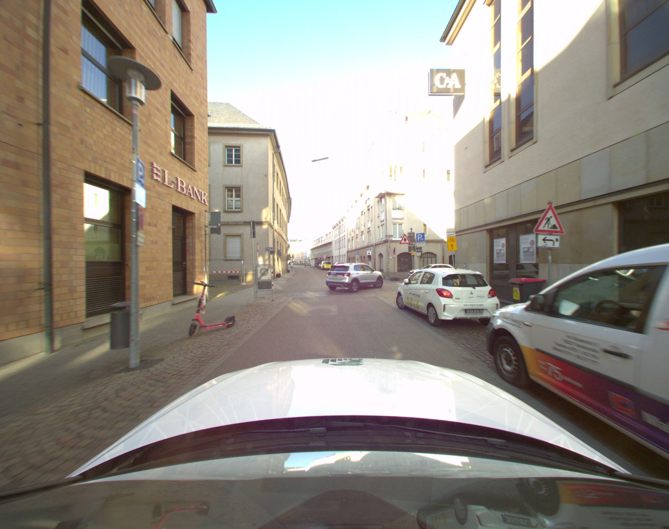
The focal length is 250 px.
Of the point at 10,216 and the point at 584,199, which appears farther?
the point at 584,199

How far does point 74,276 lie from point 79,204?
57.0 inches

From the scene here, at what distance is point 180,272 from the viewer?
940 centimetres

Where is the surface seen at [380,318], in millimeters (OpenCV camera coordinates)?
(1156, 1528, 7039)

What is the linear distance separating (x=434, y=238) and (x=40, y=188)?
2390 centimetres

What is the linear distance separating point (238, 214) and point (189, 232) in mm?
13062

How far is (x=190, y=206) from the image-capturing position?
31.0 feet

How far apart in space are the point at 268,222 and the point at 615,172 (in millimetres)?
20944

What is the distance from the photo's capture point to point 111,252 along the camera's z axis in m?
6.71

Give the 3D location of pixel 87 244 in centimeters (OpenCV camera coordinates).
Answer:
(-531, -39, 528)

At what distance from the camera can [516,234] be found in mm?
8189

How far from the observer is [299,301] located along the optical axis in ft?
33.7

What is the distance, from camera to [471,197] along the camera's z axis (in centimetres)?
1045

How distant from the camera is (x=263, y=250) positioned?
2229 centimetres

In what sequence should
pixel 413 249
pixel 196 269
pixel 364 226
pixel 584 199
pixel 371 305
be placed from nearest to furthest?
pixel 584 199
pixel 371 305
pixel 196 269
pixel 413 249
pixel 364 226

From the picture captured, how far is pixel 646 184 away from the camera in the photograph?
4.59 m

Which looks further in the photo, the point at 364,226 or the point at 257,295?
the point at 364,226

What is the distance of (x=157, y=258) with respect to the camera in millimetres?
7488

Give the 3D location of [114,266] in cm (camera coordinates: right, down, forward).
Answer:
(-577, 10, 644)

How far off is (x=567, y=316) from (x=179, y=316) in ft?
29.3

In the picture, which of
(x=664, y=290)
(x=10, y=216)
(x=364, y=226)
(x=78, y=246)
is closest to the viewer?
(x=664, y=290)

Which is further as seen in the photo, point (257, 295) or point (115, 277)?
point (257, 295)

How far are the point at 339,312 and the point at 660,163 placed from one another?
737cm
